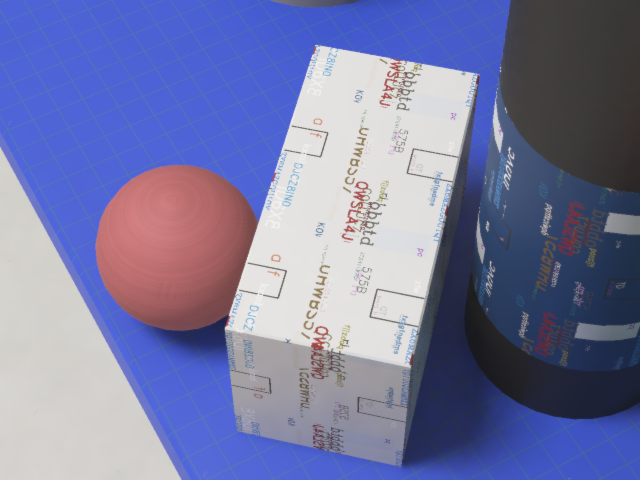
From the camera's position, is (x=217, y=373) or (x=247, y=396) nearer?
(x=247, y=396)

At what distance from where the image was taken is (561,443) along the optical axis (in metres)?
0.581

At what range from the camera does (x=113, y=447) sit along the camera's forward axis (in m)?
1.436

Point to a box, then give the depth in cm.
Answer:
[352, 255], 53.2 cm

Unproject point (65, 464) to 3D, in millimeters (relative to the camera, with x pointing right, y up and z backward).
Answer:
(-247, -218, -1426)

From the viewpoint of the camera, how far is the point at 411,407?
56.2 cm

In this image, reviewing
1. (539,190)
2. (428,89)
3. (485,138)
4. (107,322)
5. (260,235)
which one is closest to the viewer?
(539,190)

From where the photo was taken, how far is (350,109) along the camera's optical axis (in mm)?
570

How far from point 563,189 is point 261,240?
0.396ft

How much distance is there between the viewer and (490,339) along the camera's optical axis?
0.575 m

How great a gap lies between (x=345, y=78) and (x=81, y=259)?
143mm

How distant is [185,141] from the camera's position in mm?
665

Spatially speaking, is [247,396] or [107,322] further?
[107,322]

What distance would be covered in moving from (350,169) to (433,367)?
0.097m

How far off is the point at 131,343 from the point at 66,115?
0.413 feet

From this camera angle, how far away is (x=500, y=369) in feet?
1.909

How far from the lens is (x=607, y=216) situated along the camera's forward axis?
1.542ft

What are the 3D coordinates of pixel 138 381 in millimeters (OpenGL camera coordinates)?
(-74, -58, -599)
